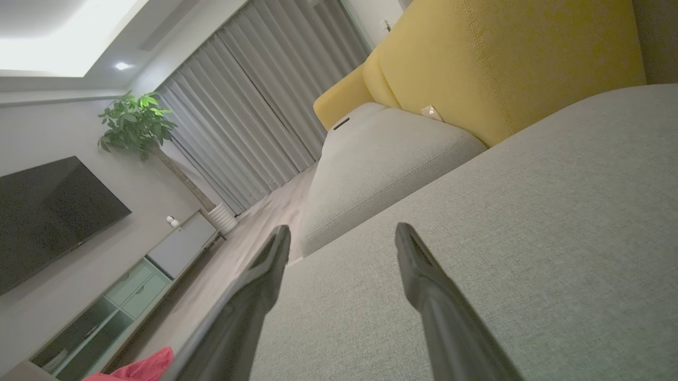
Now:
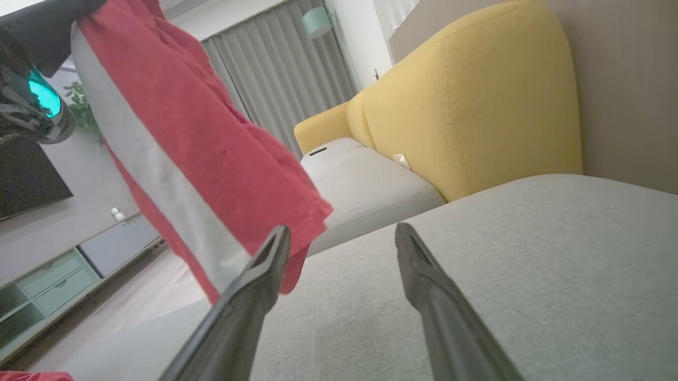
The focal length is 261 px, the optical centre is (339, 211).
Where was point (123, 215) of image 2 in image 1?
[177, 221]
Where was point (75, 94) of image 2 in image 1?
[109, 120]
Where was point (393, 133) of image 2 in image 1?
[416, 85]
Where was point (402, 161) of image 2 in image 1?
[432, 113]
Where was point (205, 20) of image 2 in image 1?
[206, 17]
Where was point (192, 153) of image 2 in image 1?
moved
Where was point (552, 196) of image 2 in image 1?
[614, 115]
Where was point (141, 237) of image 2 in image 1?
[197, 238]
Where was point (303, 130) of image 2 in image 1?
[322, 105]
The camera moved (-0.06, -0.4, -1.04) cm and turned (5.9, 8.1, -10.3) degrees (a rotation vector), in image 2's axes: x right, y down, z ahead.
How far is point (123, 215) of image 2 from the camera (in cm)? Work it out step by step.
Same point in image 1: (177, 221)
Lens distortion: small
Without the rotation = (177, 221) rotated by (-5.9, -8.1, 10.3) degrees = (118, 214)
Shift in x = 118 - 123 = -5 px, too small to triangulate
Depth by eye ≈ 283.0 cm
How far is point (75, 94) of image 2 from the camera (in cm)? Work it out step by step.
Same point in image 1: (109, 120)
Lens distortion: too large to triangulate
Depth by eye ≈ 256.2 cm
